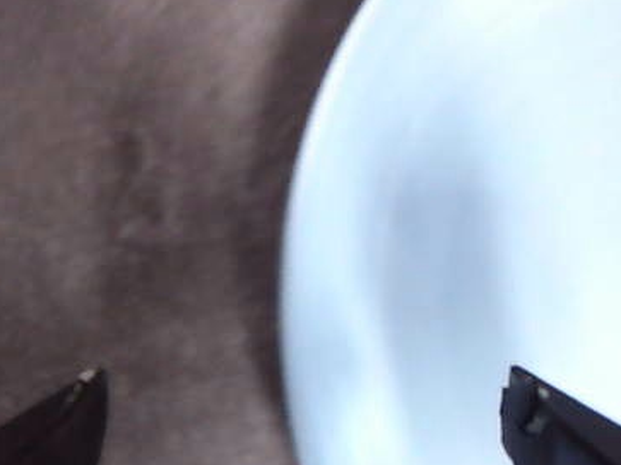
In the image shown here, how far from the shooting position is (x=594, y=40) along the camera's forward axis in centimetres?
18.0

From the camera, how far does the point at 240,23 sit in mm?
162

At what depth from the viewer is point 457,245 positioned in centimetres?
16.6

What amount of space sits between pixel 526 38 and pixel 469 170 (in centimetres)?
3.2

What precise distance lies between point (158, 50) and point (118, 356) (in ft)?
0.200

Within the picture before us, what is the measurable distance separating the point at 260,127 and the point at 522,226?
0.201ft

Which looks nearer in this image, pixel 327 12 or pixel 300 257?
pixel 300 257

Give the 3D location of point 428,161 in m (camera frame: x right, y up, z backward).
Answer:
(0.025, 0.015, -0.165)

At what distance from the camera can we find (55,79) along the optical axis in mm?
149

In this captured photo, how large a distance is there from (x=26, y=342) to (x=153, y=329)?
0.023 meters

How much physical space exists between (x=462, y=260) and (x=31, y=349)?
0.088 m

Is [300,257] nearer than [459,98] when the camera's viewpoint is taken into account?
Yes

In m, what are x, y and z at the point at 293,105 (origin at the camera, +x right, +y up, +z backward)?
(-0.004, 0.027, -0.163)

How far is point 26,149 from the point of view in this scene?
14.6 centimetres

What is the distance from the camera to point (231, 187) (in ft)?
0.515

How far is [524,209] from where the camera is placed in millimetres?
172

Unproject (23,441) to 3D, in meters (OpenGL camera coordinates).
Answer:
(-0.038, -0.028, -0.103)

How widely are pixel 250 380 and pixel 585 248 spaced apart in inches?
3.19

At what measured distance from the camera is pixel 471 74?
6.59 inches

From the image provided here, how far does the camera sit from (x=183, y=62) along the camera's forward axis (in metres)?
0.157
